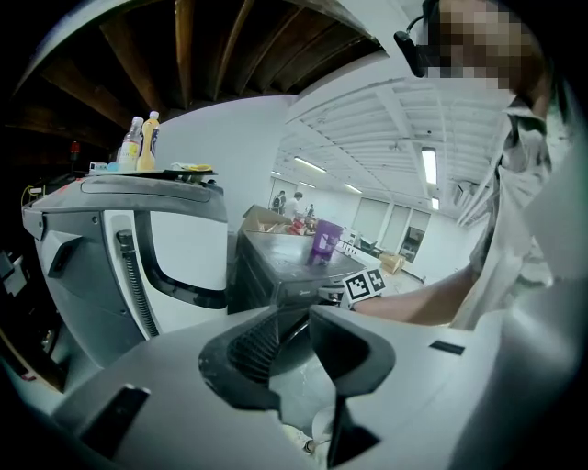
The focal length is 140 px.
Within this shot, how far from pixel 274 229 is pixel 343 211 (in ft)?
13.923

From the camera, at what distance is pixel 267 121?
1.433m

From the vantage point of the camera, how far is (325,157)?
142.78 inches

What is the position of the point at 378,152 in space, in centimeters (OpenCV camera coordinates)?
(176.8, -176.5, 237.0)

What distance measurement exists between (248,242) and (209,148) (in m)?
1.263

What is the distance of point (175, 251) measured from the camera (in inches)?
12.19

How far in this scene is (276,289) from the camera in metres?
0.443

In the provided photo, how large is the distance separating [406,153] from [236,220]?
3102 millimetres

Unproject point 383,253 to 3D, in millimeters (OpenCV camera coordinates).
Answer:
(2830, 528, 3892)

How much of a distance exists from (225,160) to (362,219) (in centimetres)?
502.8

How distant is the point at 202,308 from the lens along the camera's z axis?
0.416 metres

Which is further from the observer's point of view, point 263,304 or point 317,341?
point 263,304

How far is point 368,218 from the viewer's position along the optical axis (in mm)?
4876

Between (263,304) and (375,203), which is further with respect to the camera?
(375,203)

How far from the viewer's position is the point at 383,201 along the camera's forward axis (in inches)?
179.51

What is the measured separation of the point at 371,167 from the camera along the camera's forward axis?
3114 mm

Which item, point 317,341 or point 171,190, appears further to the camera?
point 171,190
